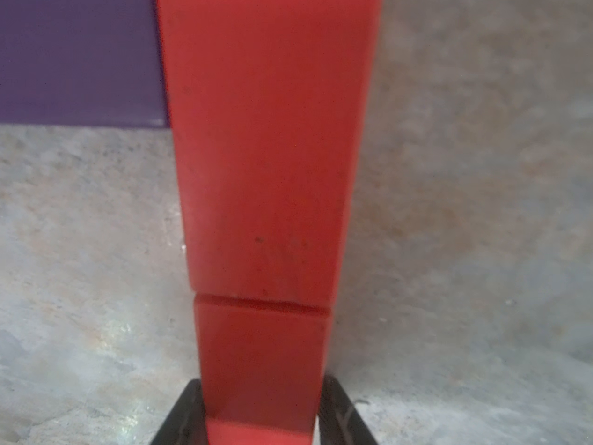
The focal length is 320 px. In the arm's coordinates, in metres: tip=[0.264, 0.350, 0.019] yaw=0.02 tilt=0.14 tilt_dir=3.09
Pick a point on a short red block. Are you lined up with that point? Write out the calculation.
Short red block: pixel (259, 352)
Spot straight below the gripper: (265, 389)
Offset right in the image ≈ 0.001 m
Offset up in the image ≈ 0.029 m
Image right, in the arm's axes = (cos(yaw), sin(yaw)) = (cos(0.02), sin(0.02)) = (1.000, 0.020)
Image up, in the arm's axes = (-sin(yaw), cos(yaw)) = (-0.020, 1.000)
Move = offset right · image right + offset up · image up = 0.001 · (1.000, 0.020) + 0.029 · (-0.020, 1.000) = (0.000, 0.029) m
Goal = tip + move = (0.264, 0.350) + (0.000, 0.029) = (0.264, 0.379) m
Length of the move = √(0.000² + 0.029²) = 0.029 m
Lined up (within 0.02 m)? 0.029 ≥ 0.02, so no
